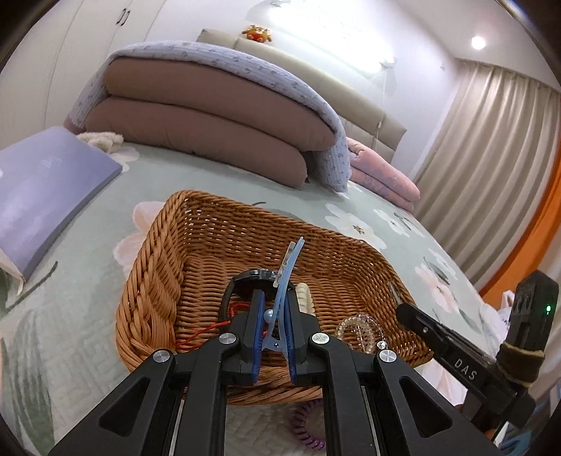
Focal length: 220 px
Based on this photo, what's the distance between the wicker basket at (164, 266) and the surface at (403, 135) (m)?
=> 2.309 m.
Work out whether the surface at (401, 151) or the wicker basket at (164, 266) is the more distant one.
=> The surface at (401, 151).
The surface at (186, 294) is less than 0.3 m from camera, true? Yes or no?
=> Yes.
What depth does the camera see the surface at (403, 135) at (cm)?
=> 169.9 cm.
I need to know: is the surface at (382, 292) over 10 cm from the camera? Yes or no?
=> Yes.
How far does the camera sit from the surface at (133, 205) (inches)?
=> 9.7 in.
